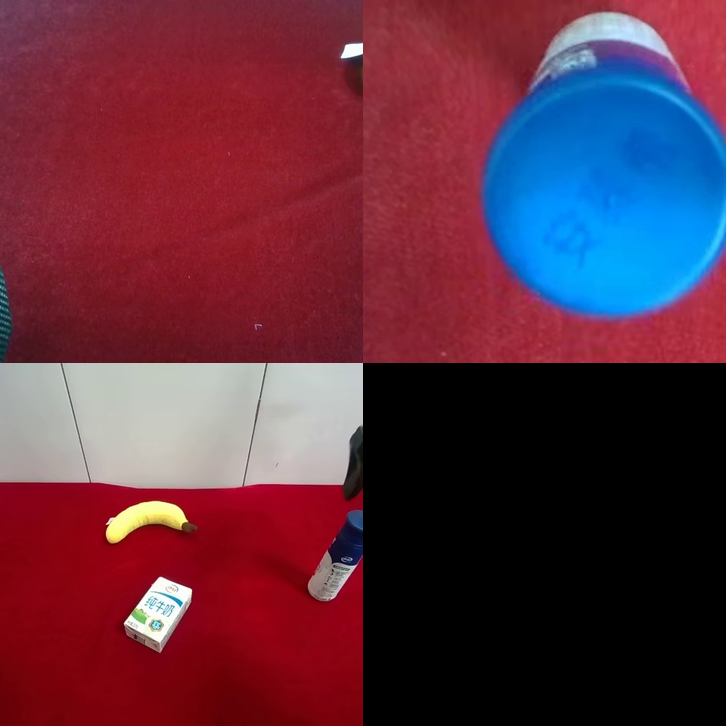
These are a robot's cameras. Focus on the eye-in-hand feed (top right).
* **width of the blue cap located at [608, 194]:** 2 inches
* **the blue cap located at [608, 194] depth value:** 7 inches
